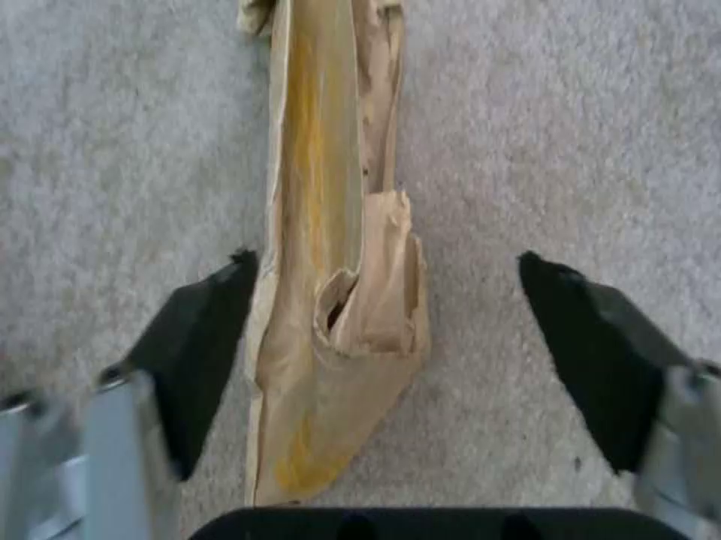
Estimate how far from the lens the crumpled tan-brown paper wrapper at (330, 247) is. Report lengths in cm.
12.2 cm from the camera.
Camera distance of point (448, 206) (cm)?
It's roughly 16.8 cm from the lens.
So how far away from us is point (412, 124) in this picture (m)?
Depth: 0.172 m.
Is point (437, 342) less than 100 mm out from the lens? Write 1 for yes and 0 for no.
0
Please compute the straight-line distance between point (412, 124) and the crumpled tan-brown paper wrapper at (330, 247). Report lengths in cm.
Looks like 7.6 cm.
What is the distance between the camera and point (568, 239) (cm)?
Its depth is about 16.5 cm.
